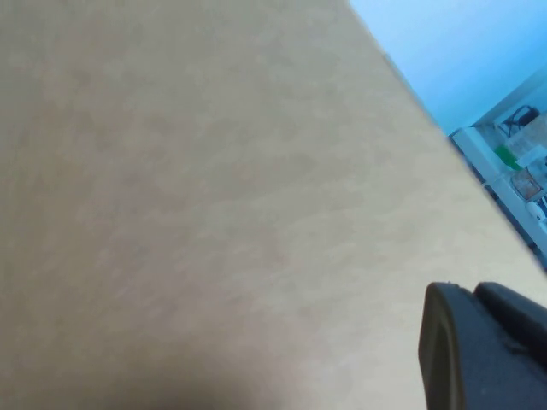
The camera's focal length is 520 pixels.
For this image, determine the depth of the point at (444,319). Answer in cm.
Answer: That's 9.9 cm.
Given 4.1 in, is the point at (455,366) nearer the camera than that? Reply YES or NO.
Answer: YES
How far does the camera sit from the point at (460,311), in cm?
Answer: Close to 9.8 cm.
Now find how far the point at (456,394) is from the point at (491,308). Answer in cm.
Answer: 3.2 cm or so.
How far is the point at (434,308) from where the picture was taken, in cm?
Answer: 10.8 cm or so.
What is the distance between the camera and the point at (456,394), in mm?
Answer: 74 mm.
